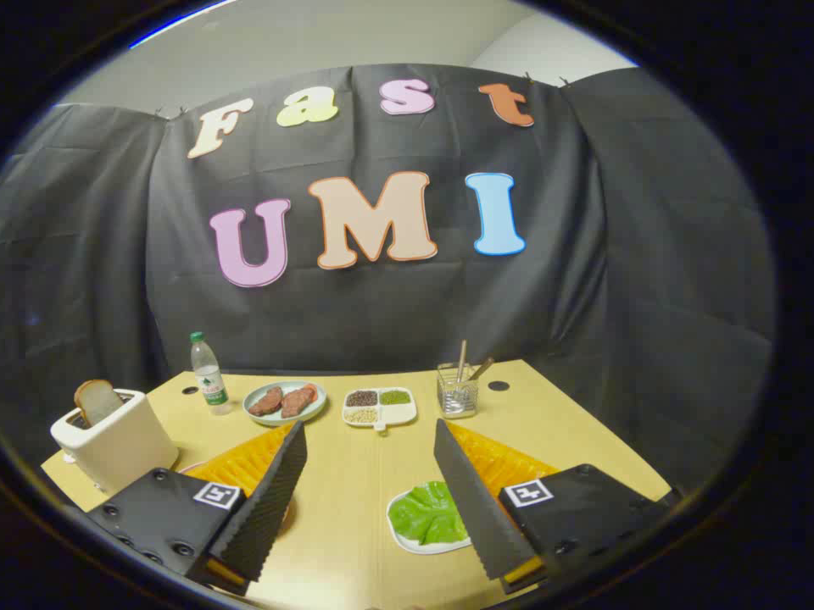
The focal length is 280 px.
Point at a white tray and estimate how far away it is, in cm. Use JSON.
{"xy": [395, 413], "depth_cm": 56.9}
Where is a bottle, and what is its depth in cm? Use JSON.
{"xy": [203, 361], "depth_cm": 55.0}
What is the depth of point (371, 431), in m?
0.528
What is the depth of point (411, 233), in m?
0.814
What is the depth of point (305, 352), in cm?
91.7
